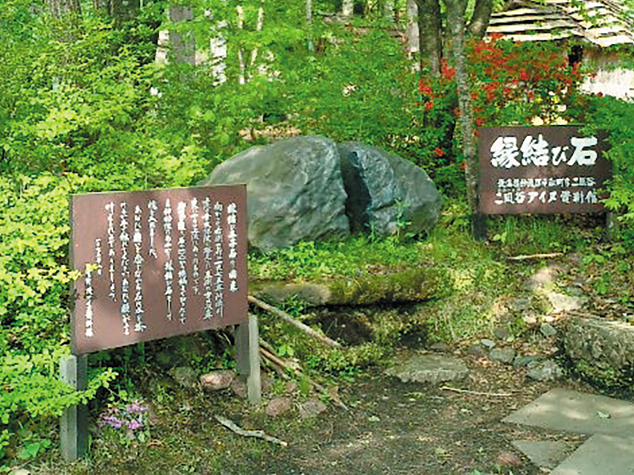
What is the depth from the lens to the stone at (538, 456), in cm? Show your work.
Opposite edges: (514, 447), (572, 448)
True span parallel to the image plane ≈ 25.5 cm
Span in the image = √((572 − 514)² + (448 − 447)²) = 58 px
Focal length ≈ 900 px
Distance from the camera = focal length × true span / span in the image = 900 × 25.5 / 58 = 395.7 cm
